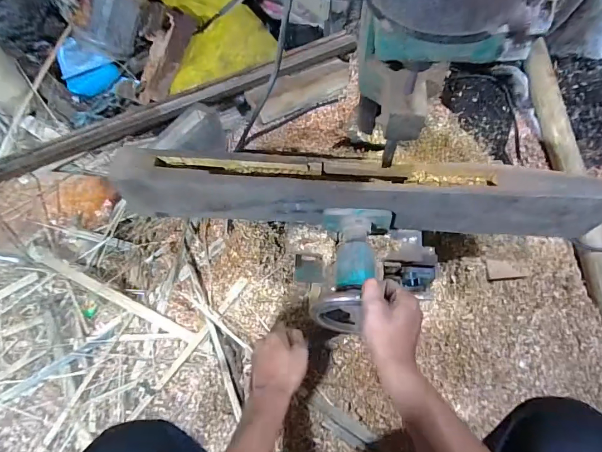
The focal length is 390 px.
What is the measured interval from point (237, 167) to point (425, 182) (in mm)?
278

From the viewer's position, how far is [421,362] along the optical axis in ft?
2.36

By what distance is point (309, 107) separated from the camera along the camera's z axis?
0.96 metres

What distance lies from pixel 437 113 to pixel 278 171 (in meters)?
0.44

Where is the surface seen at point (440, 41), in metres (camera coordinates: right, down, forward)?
(0.104, -0.138, 0.291)

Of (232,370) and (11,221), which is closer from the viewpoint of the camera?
(232,370)

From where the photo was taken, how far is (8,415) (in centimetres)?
74.9

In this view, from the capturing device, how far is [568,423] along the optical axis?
0.37m

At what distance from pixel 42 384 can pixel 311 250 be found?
1.918ft

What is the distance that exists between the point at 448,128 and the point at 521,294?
35.5 centimetres

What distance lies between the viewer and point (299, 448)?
2.300ft

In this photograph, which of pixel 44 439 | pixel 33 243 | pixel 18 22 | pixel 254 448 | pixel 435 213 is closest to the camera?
pixel 254 448

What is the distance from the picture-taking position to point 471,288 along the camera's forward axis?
0.73 m

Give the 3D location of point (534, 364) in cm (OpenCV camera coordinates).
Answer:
(44.7, 26.3, 74.2)

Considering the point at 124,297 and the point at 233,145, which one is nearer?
the point at 124,297

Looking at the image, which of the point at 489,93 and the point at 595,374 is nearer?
the point at 595,374

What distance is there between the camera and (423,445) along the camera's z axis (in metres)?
0.39

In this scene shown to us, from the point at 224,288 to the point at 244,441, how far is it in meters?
0.38

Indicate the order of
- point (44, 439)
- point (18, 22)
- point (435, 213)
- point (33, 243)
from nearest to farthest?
point (435, 213) → point (44, 439) → point (33, 243) → point (18, 22)

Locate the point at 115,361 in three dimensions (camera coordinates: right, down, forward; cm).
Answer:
(-35.6, 26.1, 76.4)

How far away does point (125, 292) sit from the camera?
812mm

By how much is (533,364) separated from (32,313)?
0.99 m

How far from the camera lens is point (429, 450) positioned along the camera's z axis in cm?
37.9
